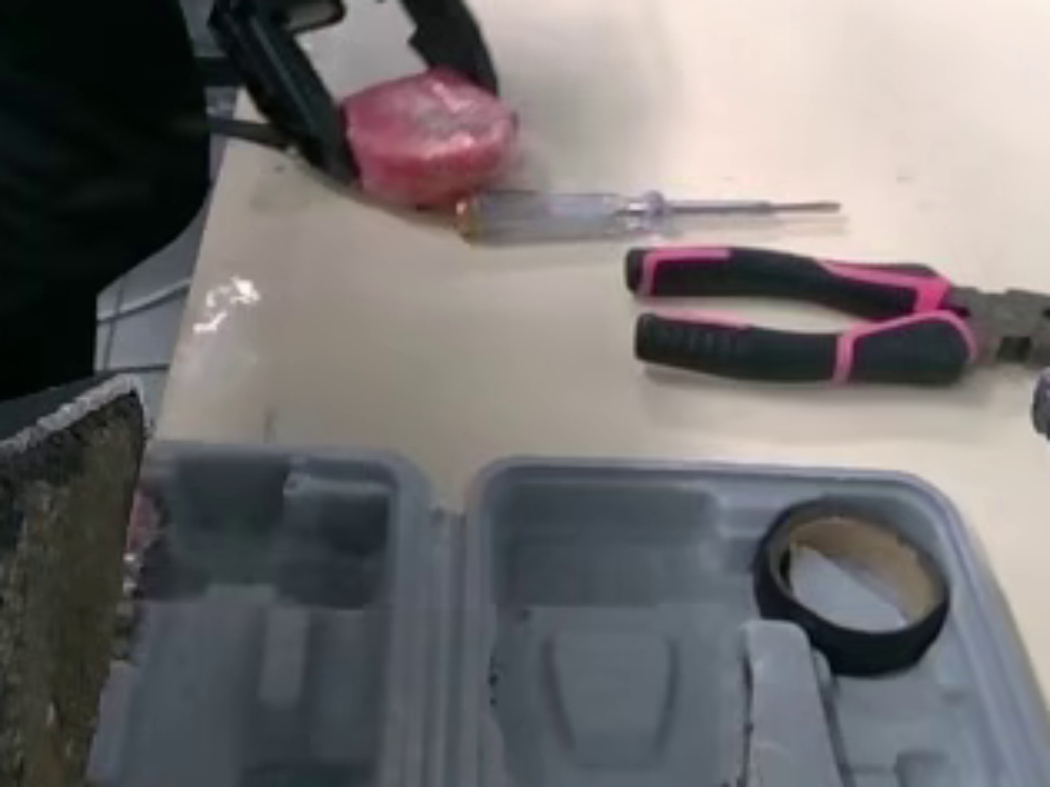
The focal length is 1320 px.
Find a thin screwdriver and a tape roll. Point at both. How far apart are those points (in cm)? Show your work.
Thin screwdriver: pixel (495, 218), depth ≈ 41.7 cm
Tape roll: pixel (845, 538), depth ≈ 31.4 cm
Difference in the image plane ≈ 11.9 cm
Depth difference = 41.7 - 31.4 = 10.3 cm
Distance = √(difference in the image plane² + depth difference²) = √(11.9² + 10.3²) = 15.7 cm
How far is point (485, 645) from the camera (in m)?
0.281
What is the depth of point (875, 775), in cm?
26.9
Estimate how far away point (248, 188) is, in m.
0.435
